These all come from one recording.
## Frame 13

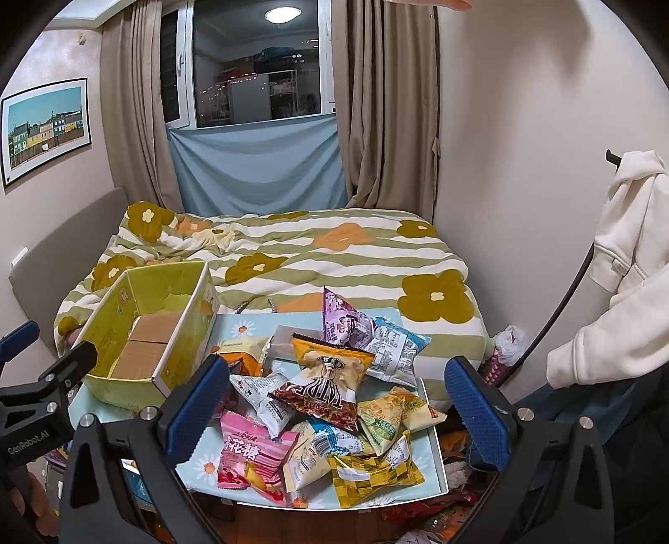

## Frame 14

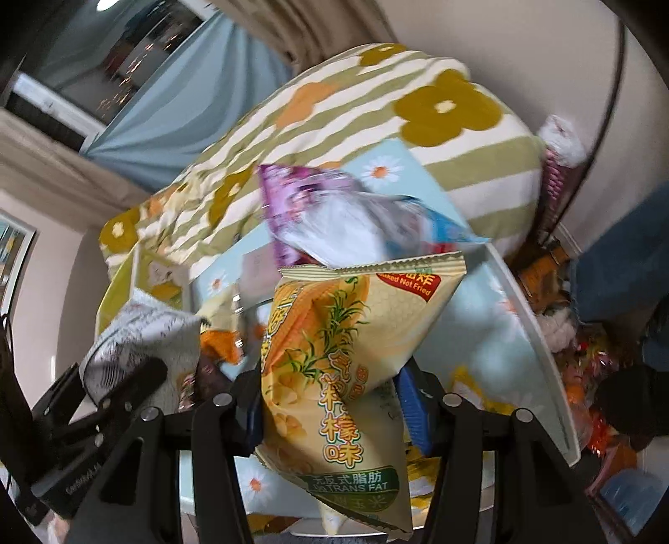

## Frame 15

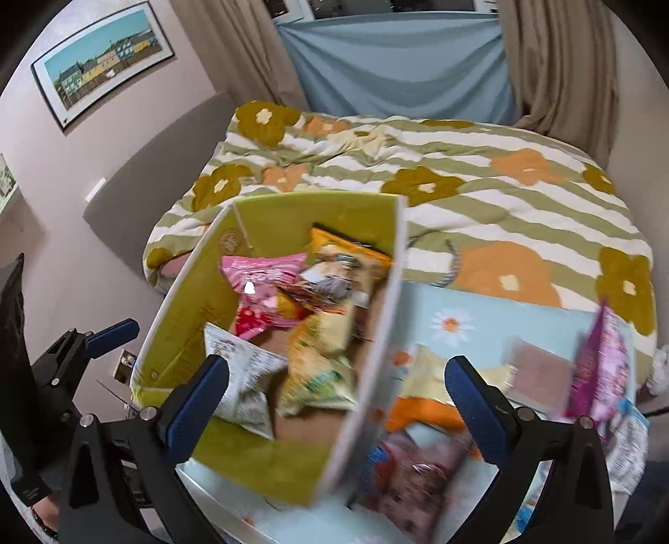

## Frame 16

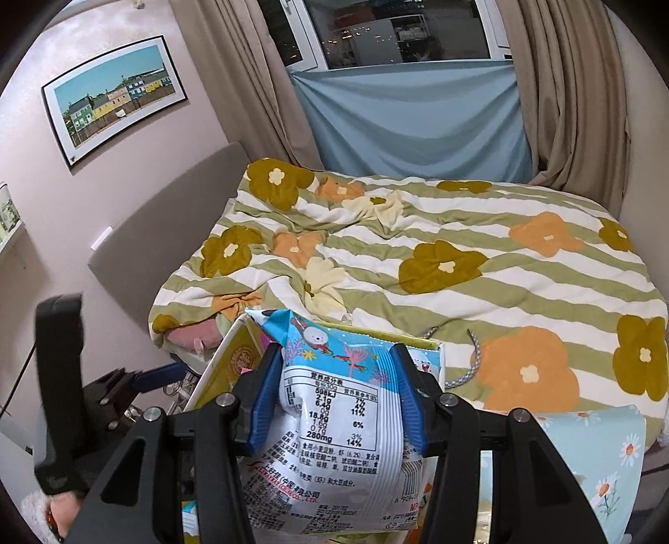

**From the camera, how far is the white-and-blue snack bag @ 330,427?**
7.8 cm.

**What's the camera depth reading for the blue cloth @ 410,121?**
107.9 cm.

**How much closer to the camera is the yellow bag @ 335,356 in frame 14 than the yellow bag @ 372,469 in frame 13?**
15.2 cm.

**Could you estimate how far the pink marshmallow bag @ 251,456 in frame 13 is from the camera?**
24.0 cm.

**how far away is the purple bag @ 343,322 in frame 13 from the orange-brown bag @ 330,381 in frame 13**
13.1 cm.

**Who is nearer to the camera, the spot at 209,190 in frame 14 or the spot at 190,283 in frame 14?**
The spot at 190,283 in frame 14.

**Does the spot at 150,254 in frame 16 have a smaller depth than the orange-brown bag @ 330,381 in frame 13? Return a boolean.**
False

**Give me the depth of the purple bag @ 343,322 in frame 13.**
40.4 cm.

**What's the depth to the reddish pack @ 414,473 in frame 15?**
15.1 cm.

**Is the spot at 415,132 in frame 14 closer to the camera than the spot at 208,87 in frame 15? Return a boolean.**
True

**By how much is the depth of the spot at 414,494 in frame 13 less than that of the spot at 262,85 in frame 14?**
84.4 cm.

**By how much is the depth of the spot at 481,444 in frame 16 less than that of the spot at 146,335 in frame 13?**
40.1 cm.

